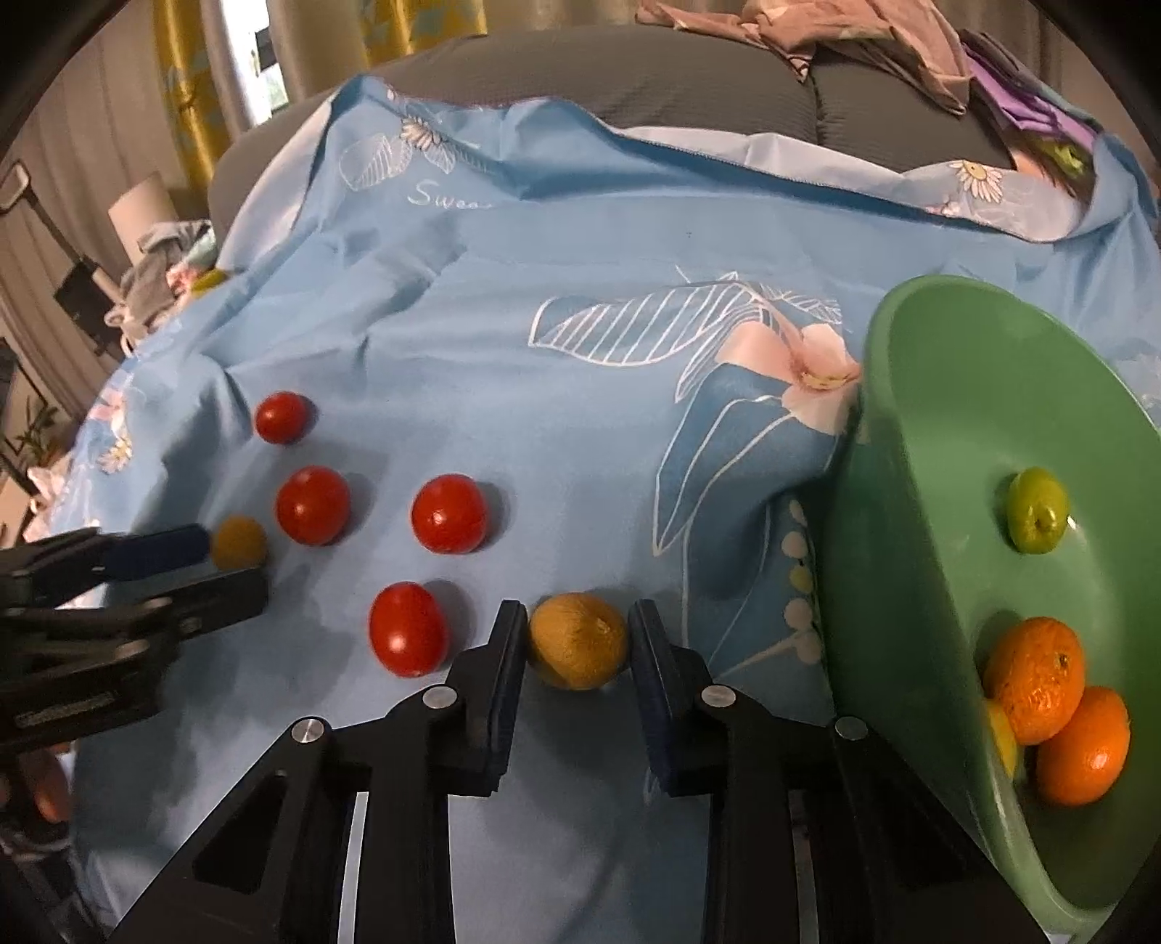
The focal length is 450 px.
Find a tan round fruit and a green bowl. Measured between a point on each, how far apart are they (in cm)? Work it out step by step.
Tan round fruit: at (578, 650), depth ≈ 10.4 cm
Green bowl: at (937, 417), depth ≈ 13.1 cm
Gap in the image plane ≈ 15.5 cm
Depth gap = 13.1 − 10.4 = 2.7 cm
Total distance = √(gap in the image plane² + depth gap²) = √(15.5² + 2.7²) = 15.7 cm
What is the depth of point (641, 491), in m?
0.155
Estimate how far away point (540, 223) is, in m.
0.305
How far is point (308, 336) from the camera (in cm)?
19.8
